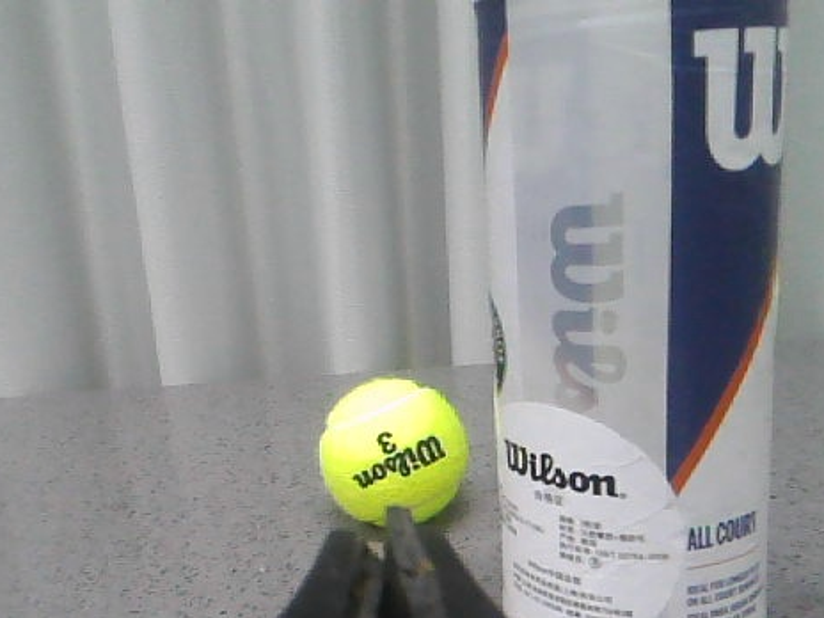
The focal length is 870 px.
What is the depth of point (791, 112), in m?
0.647
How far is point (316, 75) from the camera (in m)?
0.619
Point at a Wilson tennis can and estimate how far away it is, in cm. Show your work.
Position in the image: (636, 356)
Endpoints: (496, 376), (771, 376)
Apparent size = 771 − 496 = 275 px
Real size ≈ 6.9 cm
Distance from the camera = focal length × real size / apparent size = 870 × 6.9 / 275 = 21.8 cm
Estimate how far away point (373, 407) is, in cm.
38.7
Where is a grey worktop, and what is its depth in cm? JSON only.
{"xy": [79, 588], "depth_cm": 37.4}
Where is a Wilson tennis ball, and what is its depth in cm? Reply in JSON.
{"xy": [395, 450], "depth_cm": 37.4}
